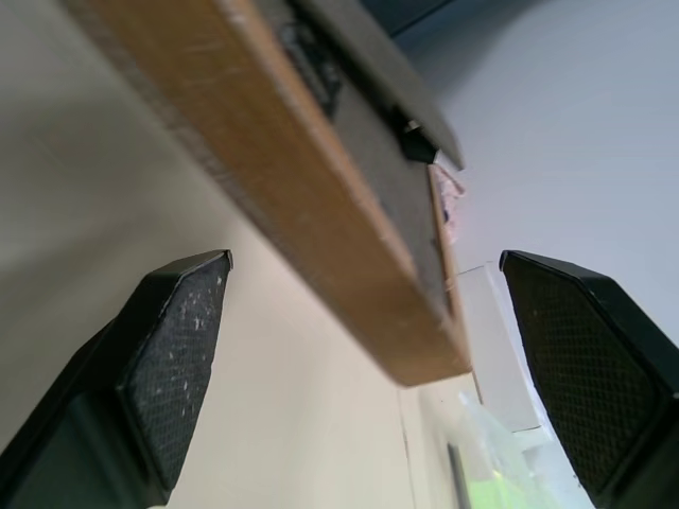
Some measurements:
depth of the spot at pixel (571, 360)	72mm
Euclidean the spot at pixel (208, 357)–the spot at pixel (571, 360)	67mm
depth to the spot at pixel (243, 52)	70mm
